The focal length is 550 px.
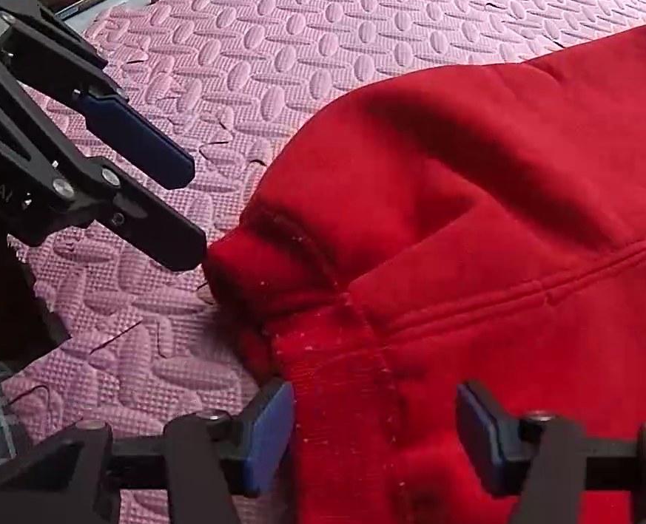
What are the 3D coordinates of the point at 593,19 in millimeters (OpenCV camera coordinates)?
(259, -238, 451)

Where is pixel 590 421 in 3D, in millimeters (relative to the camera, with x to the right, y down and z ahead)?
(103, 63, 189)

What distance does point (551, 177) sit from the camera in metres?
0.261

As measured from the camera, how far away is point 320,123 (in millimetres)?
261

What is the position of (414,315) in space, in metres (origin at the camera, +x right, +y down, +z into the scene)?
(0.033, 0.019, 0.196)

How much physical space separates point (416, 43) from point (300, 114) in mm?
126

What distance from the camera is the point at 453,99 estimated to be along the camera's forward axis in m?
0.273

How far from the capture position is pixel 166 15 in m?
0.394

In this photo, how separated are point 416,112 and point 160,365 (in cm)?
17.1

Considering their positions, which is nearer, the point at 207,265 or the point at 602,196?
the point at 207,265

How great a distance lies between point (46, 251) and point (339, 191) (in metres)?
0.149

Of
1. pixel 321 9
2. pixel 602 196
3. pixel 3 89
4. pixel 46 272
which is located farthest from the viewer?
pixel 321 9

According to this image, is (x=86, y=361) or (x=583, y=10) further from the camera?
(x=583, y=10)

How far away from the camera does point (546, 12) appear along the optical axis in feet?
1.458

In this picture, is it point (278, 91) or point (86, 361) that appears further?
point (278, 91)

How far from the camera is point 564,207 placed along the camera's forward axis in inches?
9.93

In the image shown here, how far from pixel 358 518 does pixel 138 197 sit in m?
0.126

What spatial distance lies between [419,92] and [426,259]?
10.4 cm

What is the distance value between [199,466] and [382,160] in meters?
0.204

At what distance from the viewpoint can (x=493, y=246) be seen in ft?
0.733

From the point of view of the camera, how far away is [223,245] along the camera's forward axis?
22.2 centimetres

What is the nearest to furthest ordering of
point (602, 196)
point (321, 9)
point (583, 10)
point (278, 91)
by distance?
point (602, 196)
point (278, 91)
point (321, 9)
point (583, 10)

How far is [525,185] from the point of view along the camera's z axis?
25.8cm
